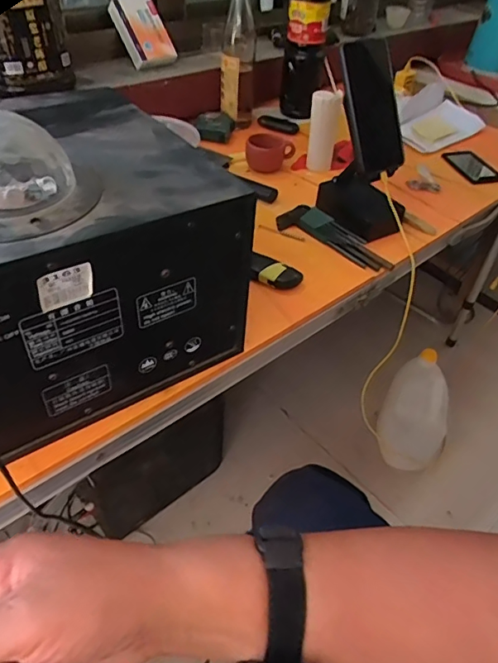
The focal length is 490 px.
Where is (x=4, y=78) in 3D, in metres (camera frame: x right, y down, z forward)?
(-0.343, -0.355, 0.686)

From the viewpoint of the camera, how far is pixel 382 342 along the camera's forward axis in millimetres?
1194

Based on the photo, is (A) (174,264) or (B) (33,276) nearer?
(B) (33,276)

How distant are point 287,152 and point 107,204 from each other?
0.538 meters

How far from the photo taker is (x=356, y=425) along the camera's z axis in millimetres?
1155

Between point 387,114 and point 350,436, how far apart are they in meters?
0.733

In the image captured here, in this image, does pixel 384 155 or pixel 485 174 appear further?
pixel 485 174

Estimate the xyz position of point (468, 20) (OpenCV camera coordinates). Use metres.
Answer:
(0.619, -0.878, 1.346)

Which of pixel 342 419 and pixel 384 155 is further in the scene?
pixel 342 419

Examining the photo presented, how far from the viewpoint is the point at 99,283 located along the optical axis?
362 mm

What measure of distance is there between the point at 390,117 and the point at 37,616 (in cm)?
66.6

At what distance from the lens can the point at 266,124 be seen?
37.45 inches

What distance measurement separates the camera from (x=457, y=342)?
4.205 ft

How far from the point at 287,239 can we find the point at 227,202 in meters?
0.317

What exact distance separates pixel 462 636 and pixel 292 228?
1.788 feet

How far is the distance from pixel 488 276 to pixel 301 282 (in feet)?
2.741

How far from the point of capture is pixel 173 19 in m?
0.930

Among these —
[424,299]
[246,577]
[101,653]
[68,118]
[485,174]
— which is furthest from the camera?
[424,299]

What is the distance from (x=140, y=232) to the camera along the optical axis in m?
0.355

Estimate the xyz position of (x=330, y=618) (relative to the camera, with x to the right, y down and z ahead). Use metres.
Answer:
(0.044, 0.153, 0.265)

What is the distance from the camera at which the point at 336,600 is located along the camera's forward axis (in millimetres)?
266

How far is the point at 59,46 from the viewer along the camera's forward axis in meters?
0.702

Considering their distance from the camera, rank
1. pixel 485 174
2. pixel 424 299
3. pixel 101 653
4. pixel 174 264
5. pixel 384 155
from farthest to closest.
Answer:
pixel 424 299, pixel 485 174, pixel 384 155, pixel 174 264, pixel 101 653
